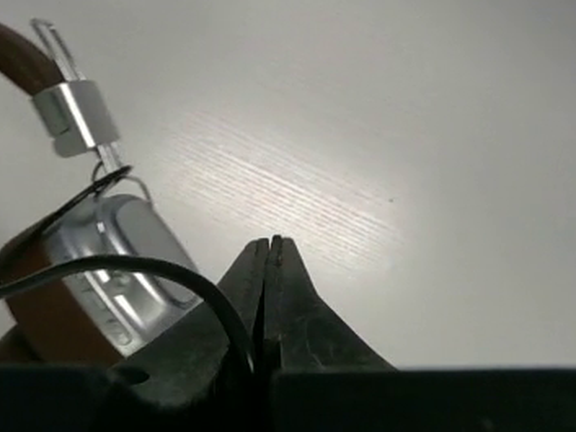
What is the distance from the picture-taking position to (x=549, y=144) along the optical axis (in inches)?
20.85

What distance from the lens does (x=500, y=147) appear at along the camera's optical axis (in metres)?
0.514

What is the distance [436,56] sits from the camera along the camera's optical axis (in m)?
0.508

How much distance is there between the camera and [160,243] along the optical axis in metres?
0.246

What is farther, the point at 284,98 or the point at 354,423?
the point at 284,98

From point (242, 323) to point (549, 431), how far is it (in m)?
0.065

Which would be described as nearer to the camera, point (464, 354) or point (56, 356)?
point (56, 356)

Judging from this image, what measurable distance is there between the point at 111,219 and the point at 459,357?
329 millimetres

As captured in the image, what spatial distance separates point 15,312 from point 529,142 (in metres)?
0.430

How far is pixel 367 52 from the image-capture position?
0.490m

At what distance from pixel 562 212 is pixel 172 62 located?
1.089ft

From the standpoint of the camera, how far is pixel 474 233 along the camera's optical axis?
1.632 feet

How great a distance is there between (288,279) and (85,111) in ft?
0.472

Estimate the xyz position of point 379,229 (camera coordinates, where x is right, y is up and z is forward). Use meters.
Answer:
(0.067, -0.009, 0.474)

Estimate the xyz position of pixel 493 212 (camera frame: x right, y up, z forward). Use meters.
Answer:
(0.161, 0.003, 0.505)

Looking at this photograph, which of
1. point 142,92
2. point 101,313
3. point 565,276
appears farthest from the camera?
point 565,276

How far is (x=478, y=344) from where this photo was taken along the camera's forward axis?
1.597 ft

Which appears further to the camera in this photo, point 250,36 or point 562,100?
point 562,100

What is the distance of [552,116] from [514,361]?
203mm

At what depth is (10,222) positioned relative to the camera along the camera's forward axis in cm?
40.1

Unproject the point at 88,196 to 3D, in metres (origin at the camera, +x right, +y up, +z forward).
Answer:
(-0.073, 0.007, 0.236)

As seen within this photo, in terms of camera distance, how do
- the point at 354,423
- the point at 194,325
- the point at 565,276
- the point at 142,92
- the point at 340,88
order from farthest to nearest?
the point at 565,276
the point at 340,88
the point at 142,92
the point at 194,325
the point at 354,423

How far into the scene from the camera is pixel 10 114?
1.336ft
